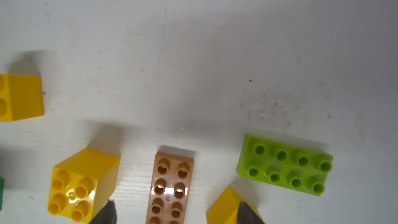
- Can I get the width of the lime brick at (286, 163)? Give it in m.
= 0.033
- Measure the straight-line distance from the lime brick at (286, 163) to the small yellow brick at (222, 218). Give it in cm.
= 6.3
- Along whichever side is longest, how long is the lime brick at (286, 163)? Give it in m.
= 0.067
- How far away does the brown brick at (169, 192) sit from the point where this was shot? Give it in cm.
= 14.4
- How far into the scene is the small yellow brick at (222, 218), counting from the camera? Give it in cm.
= 13.1
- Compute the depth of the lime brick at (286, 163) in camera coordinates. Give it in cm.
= 13.6
